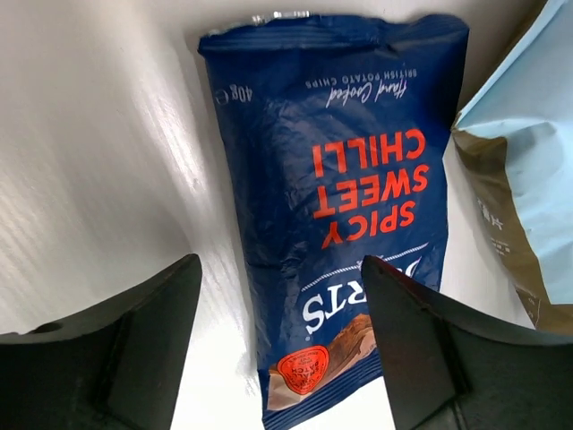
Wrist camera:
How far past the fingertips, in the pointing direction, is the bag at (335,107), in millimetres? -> 40 millimetres
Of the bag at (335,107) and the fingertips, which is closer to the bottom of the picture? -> the fingertips
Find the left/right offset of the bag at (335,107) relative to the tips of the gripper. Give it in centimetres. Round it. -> 2 centimetres right
